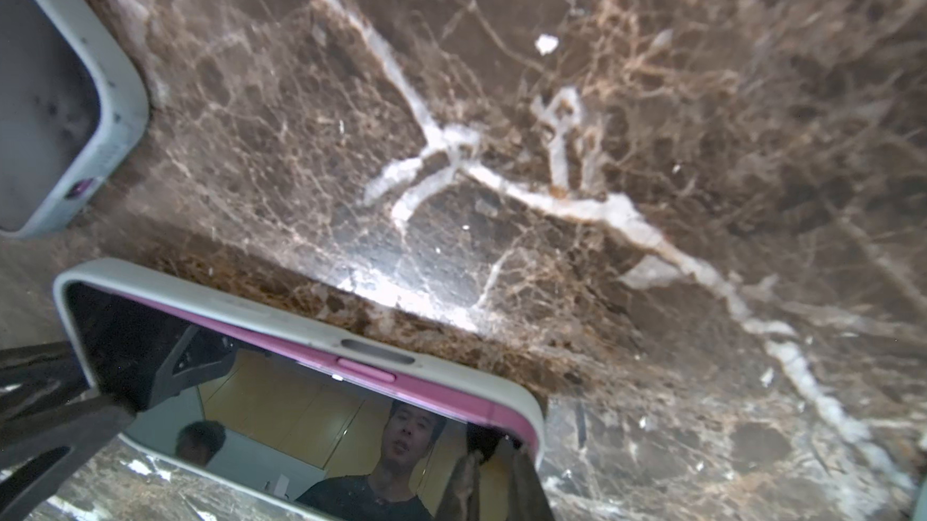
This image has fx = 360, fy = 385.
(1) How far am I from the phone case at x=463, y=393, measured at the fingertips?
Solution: 2.0 cm
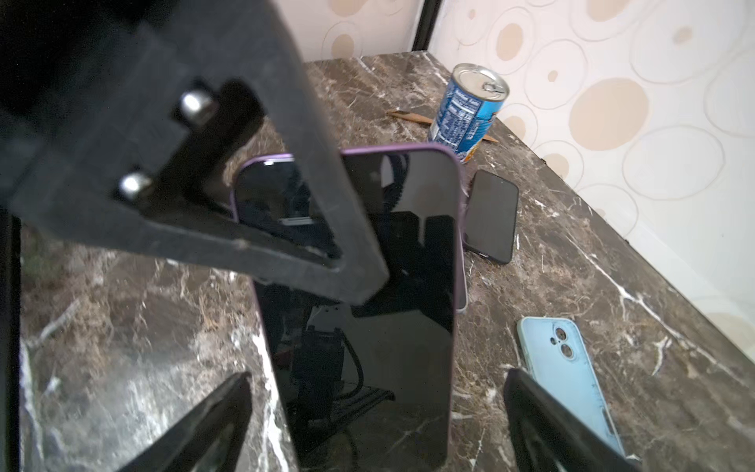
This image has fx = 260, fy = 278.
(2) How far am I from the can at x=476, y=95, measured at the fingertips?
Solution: 36.2 cm
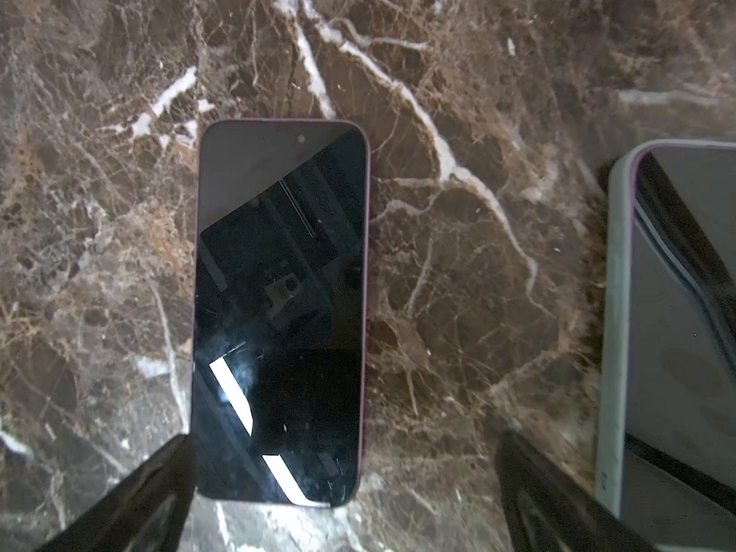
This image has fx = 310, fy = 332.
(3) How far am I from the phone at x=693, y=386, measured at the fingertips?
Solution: 14.1 cm
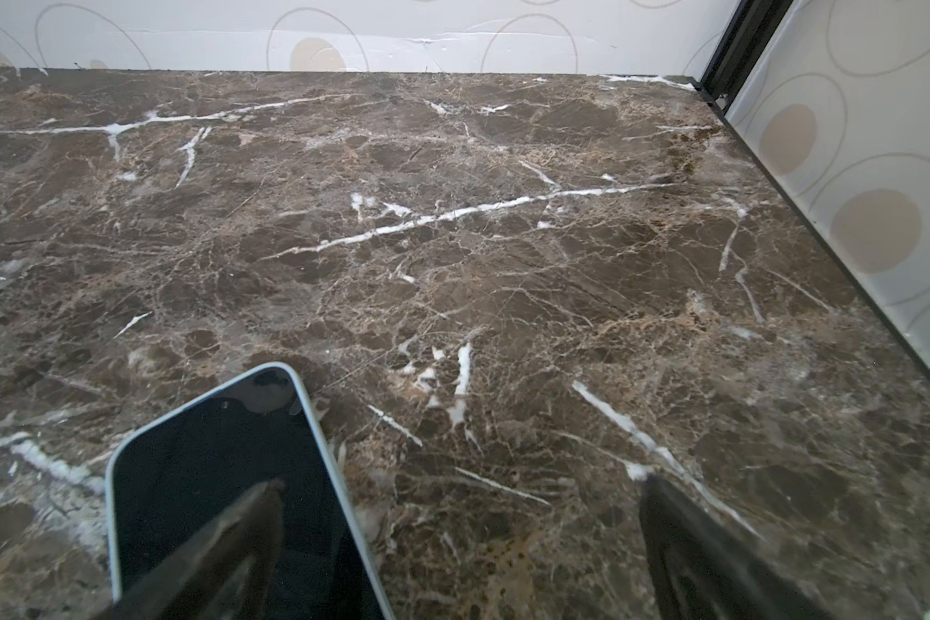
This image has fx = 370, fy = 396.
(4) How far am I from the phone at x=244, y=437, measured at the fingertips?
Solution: 10.3 cm
